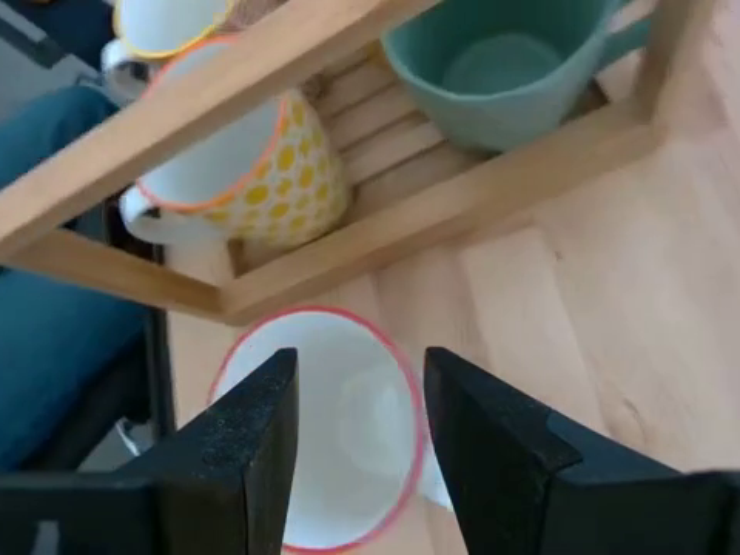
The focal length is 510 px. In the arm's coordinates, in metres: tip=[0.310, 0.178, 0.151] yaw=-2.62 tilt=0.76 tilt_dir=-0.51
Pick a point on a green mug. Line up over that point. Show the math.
Green mug: pixel (497, 60)
Where the gripper would land: (487, 397)
Offset right in the picture ≈ 0.022 m
Offset up in the picture ≈ 0.177 m
Picture right, in the arm's axes = (cos(yaw), sin(yaw)) = (cos(-2.62), sin(-2.62)) = (-0.867, -0.498)
Picture up, in the arm's axes = (-sin(yaw), cos(yaw)) = (0.498, -0.867)
Move = offset right × picture right + offset up × picture up = 0.022 × (-0.867, -0.498) + 0.177 × (0.498, -0.867) = (0.069, -0.164) m
Target = tip + move = (0.310, 0.178) + (0.069, -0.164) = (0.379, 0.014) m
Distance to move = √(0.069² + (-0.164)²) = 0.178 m
Lined up before the move (within 0.02 m)? 0.178 ≥ 0.02, so no
